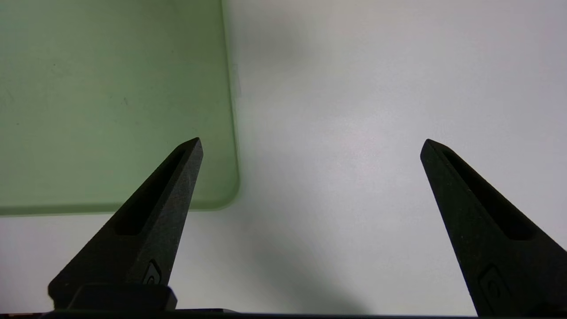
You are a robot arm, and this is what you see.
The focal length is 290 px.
What distance is the white table at pixel column 376, row 110 from the camera at? I need it in millimeters.
277 millimeters
distance from camera to the spot at column 510, row 44? I need it in millimeters.
258 millimeters
Under 200 millimeters from the camera, the spot at column 144, row 161?
No
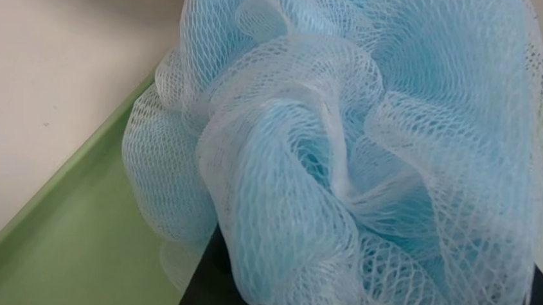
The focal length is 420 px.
What distance is the sponge at pixel column 353, row 140 from the camera at? I need it in millimeters.
86 millimeters
distance from camera to the spot at column 338, row 303? I need it in millimeters.
74 millimeters
Under 40 millimeters from the camera, the spot at column 343, row 225?
No
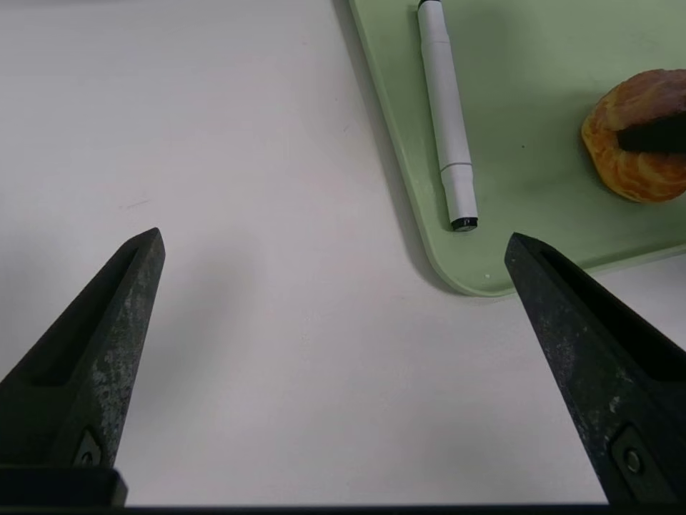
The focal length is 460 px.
What distance is the marker at pixel column 445, row 135 from the camera at? I need it in millimeters.
275 millimeters
distance from camera to the spot at column 78, row 56? I need it in millimeters.
249 millimeters
Under 100 millimeters from the camera, the spot at column 385, row 214?
No
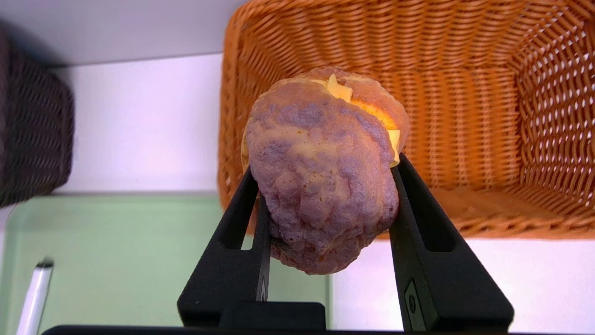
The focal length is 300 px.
What distance is the orange basket at pixel column 465, row 117 from the camera at? I need it in millimeters.
293 millimeters
distance from camera to the bun at pixel column 325, row 172? I need it in millimeters.
95 millimeters
Under 500 millimeters from the camera, the spot at column 453, row 169?
Yes
